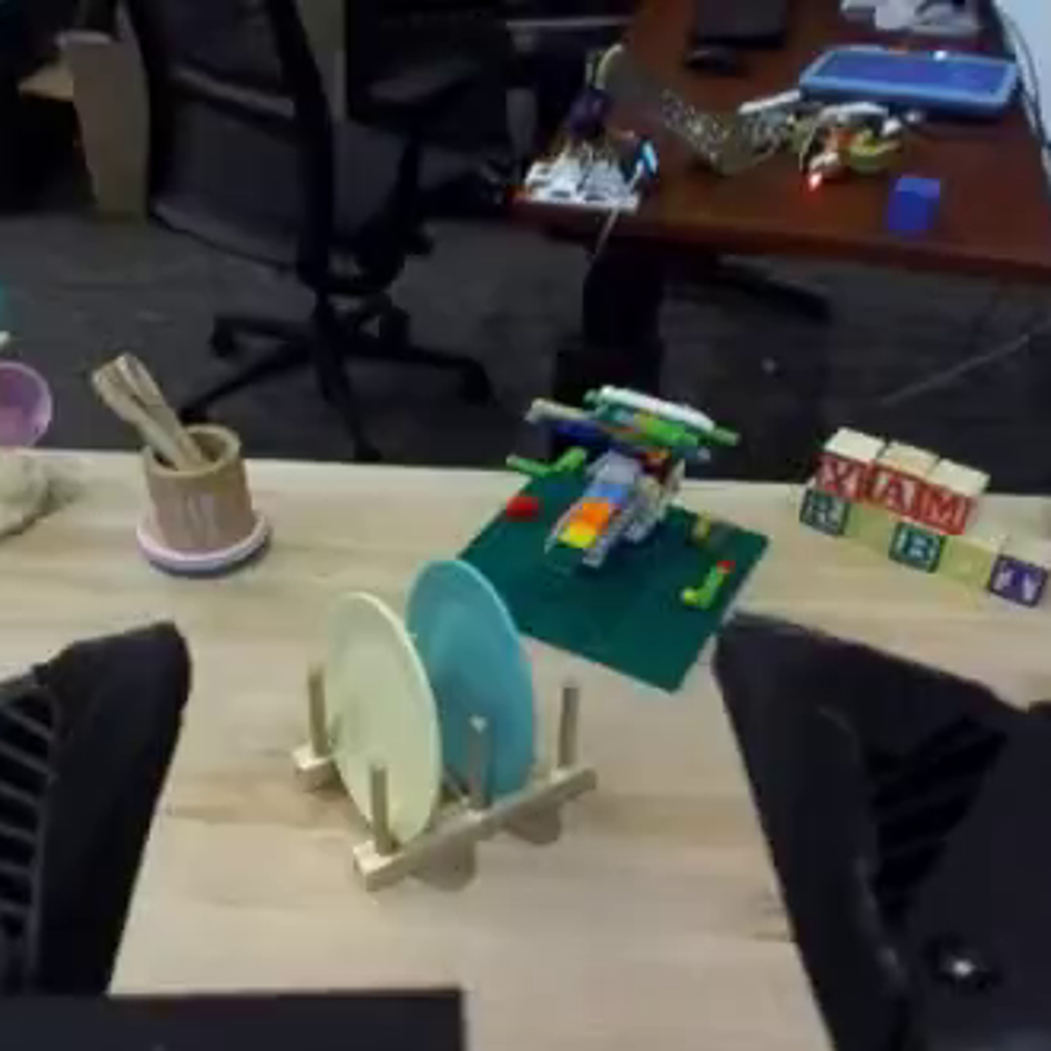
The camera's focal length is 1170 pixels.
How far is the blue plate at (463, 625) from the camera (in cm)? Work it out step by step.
Actual size ≈ 10.9 cm
Edges: (447, 562), (506, 793)
Size in pixels = √((506 - 447)² + (793 - 562)²) = 238 px
Depth = focal length · actual size / size in pixels = 1170 · 10.9 / 238 = 53.6 cm
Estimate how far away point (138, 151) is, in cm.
322.3
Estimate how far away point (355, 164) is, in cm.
205.7
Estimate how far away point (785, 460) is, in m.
2.372
